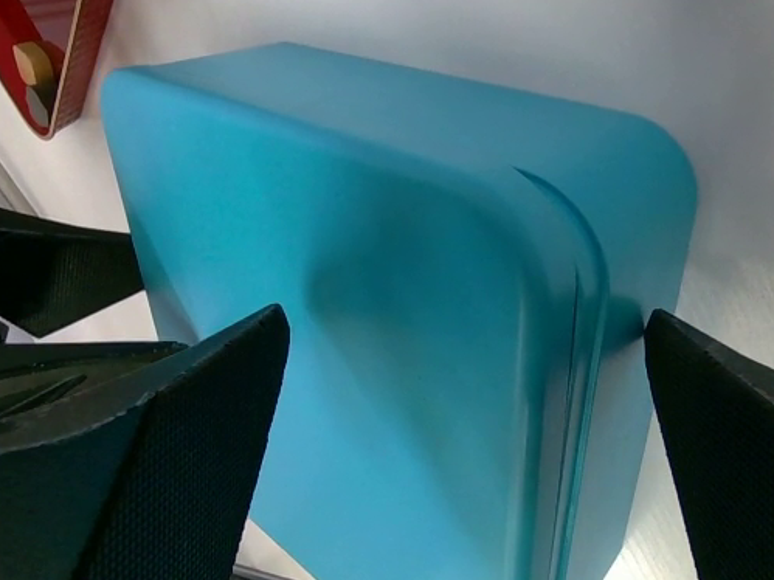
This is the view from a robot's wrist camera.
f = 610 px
Relative to the red tray located at column 50, row 6, the teal box located at column 467, row 244 is on the right in the image.
Relative to the red tray located at column 50, row 6, the teal box located at column 467, row 244 in camera depth is closer.
The vertical direction in the picture that takes the red tray located at column 50, row 6 to the teal box located at column 467, row 244 is down.
